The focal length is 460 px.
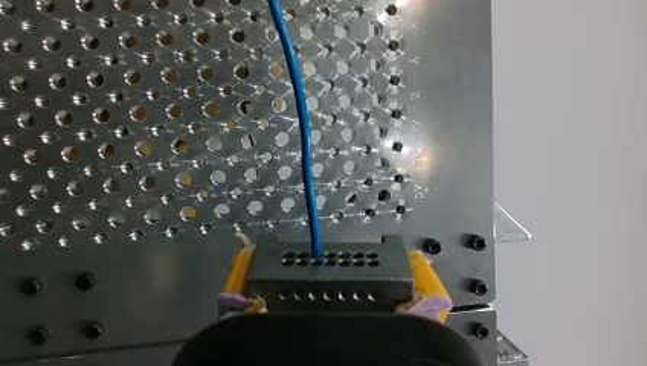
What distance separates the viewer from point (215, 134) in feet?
0.883

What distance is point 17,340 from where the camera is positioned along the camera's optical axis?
0.894 ft

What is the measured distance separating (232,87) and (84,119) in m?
0.084

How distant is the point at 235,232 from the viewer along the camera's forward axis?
279 mm

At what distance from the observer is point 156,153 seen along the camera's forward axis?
26.7cm

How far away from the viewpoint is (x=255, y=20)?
0.265 m

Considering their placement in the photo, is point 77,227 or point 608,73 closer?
point 77,227

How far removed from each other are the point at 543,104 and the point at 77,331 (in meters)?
0.328

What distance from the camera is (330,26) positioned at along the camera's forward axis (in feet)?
0.879

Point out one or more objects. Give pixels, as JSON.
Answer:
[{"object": "blue cable", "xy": [302, 138]}, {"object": "black connector", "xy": [331, 281]}]

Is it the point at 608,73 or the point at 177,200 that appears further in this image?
the point at 608,73

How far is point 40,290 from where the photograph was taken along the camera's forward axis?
269mm

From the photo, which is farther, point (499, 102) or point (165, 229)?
point (499, 102)

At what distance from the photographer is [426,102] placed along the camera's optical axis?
28.1 cm

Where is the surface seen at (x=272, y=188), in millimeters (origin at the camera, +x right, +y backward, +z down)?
(-32, -280, -5)

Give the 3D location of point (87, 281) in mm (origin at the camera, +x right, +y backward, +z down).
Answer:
(-139, -271, 50)

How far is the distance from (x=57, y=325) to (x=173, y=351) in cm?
6.9

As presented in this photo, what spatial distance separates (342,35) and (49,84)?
0.546 ft
